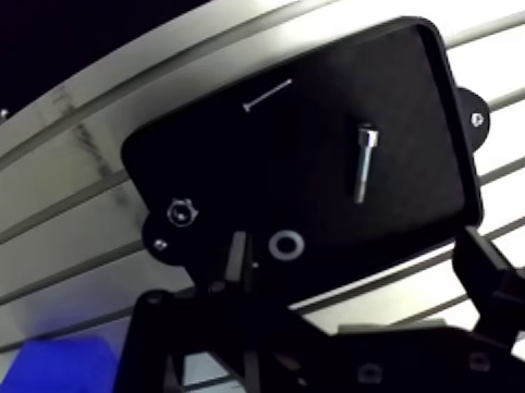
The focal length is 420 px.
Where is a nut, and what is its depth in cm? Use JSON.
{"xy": [183, 210], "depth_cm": 26.0}
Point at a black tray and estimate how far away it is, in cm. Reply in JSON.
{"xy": [412, 102], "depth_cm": 24.1}
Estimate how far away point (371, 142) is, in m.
0.24
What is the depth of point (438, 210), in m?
0.27
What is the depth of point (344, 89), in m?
0.24
